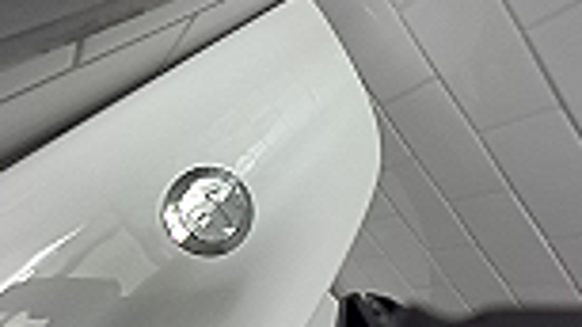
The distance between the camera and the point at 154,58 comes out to 21.8 centimetres.
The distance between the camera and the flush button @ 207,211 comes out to 22.1 centimetres.
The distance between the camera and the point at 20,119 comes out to 16.2 centimetres.
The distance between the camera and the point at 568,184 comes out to 33.2 centimetres.
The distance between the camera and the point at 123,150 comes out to 20.4 centimetres.
